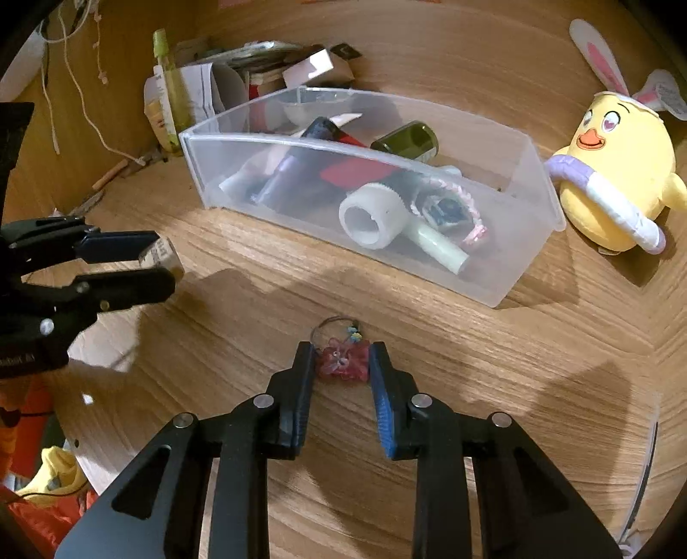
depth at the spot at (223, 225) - 201 millimeters
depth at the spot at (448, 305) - 148 millimeters
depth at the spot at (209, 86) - 226 millimeters
